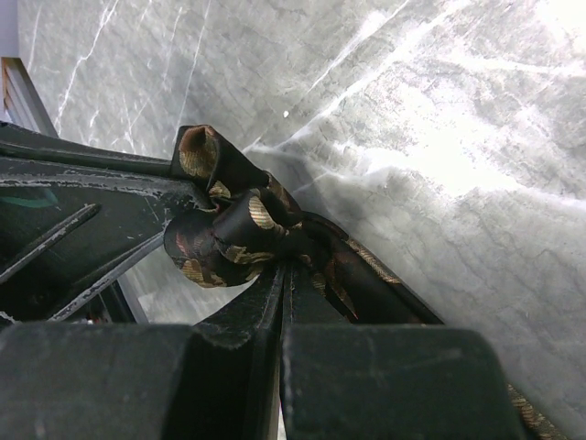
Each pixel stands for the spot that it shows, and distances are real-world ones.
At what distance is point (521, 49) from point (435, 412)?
0.093 m

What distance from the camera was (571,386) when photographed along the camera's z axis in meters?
0.097

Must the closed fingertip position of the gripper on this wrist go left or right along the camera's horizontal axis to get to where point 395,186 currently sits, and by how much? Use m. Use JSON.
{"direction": "right", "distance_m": 0.037}

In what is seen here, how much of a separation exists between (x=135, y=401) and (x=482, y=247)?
101mm

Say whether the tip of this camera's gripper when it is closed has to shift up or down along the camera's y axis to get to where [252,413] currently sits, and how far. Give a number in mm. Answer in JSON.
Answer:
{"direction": "down", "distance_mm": 17}

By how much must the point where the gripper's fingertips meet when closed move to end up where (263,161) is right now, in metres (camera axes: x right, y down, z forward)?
(-0.011, -0.044, 0.012)

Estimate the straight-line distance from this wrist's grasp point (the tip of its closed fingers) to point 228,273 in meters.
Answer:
0.038

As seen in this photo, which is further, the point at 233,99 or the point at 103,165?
the point at 233,99

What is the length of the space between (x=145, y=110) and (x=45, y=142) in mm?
110

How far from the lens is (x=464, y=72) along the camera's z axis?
0.321 feet

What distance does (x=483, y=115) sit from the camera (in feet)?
0.318

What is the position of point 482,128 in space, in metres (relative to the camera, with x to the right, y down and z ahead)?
(0.050, -0.024, 0.098)

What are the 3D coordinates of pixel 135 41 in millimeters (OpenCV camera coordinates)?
(-99, -106, 215)

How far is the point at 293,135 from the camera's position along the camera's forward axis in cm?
14.5

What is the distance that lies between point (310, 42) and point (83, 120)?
26.0cm

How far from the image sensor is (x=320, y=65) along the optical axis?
0.129 m

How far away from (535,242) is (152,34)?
0.692 feet

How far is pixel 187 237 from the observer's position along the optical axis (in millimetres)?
116

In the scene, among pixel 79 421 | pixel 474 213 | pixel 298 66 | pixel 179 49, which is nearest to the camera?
pixel 79 421

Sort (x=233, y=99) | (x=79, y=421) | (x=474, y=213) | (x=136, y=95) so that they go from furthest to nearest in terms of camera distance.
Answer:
1. (x=136, y=95)
2. (x=233, y=99)
3. (x=474, y=213)
4. (x=79, y=421)

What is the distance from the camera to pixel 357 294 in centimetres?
13.3

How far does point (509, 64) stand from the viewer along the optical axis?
0.090 metres

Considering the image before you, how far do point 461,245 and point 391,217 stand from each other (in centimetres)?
2.4

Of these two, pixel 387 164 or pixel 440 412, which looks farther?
pixel 387 164

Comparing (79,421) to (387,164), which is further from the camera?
(387,164)

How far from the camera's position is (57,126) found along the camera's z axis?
14.33 inches

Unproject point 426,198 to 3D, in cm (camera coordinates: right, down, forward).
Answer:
(4.0, -0.6, 11.4)
